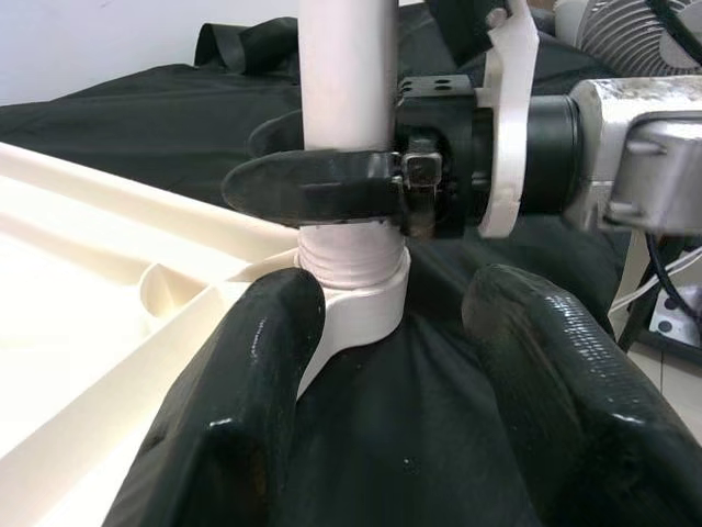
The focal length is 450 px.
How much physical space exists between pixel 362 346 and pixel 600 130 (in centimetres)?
14.1

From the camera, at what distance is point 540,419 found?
0.219ft

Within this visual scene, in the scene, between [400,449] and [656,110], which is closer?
[656,110]

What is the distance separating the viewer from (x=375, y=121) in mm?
155

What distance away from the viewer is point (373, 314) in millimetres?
207

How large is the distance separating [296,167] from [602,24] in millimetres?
404

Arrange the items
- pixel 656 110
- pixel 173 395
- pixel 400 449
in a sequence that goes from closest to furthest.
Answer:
pixel 173 395 → pixel 656 110 → pixel 400 449

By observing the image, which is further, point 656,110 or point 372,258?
point 372,258

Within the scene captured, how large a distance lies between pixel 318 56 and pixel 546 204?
95mm

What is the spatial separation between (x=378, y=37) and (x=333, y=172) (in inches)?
1.81

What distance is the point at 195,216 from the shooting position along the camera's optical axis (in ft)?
0.74

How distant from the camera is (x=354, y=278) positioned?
0.19 meters

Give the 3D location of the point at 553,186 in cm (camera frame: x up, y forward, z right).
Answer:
(2.6, 15.6, 7.0)

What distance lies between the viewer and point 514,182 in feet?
0.49

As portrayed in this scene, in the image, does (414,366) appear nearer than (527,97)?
No

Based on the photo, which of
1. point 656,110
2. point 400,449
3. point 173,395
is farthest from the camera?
point 400,449

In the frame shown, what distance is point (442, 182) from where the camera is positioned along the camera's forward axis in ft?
0.51

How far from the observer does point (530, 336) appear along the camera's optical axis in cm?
7.0

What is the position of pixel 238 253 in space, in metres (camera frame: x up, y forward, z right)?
(0.004, 0.223, -0.057)

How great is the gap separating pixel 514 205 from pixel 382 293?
73 mm

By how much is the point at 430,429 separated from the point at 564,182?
0.369 feet

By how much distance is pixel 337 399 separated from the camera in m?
0.20

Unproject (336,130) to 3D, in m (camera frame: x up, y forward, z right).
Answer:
(0.045, 0.155, -0.006)
